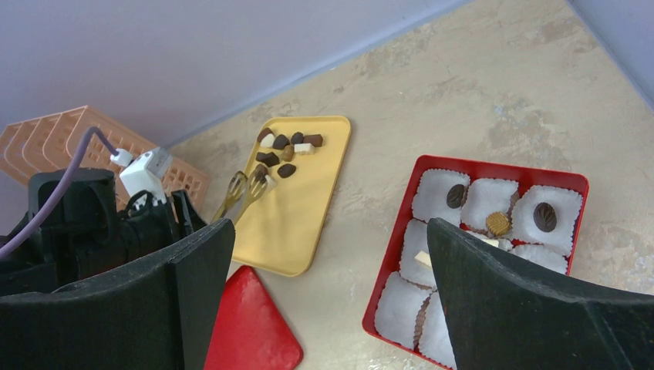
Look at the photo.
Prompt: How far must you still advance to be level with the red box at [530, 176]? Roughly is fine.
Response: Approximately 20 cm.

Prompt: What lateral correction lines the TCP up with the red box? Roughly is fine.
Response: 25 cm right.

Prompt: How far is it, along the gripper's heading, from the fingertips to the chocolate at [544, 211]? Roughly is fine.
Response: Approximately 15 cm.

